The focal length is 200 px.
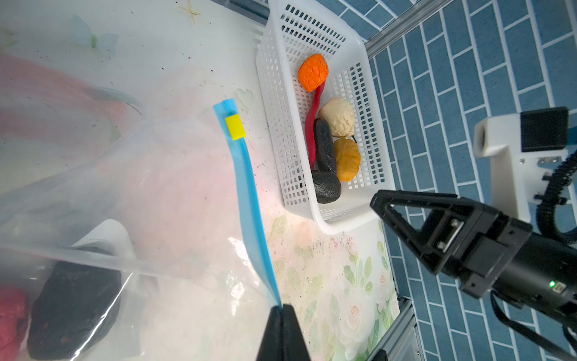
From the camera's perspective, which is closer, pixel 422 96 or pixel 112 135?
pixel 112 135

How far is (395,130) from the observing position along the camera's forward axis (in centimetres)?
59.9

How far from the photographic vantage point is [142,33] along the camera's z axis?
265mm

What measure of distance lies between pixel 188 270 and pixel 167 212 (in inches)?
2.92

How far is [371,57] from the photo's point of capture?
2.010 feet

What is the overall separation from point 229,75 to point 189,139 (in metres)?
0.132

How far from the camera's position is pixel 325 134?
38.6cm

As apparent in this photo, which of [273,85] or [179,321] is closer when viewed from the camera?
[179,321]

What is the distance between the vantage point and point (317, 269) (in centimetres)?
40.4

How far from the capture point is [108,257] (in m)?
0.214

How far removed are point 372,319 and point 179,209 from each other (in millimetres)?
506

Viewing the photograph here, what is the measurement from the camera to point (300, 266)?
377mm

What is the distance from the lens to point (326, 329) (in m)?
0.398

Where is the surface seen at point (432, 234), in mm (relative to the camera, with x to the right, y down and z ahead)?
(133, 31, 177)

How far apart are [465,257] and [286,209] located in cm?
25.4

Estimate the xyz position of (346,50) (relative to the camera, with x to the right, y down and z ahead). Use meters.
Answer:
(0.138, -0.284, 0.422)

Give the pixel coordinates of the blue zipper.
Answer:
(249, 200)

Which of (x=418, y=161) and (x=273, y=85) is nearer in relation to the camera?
(x=273, y=85)

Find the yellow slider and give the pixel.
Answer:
(235,126)
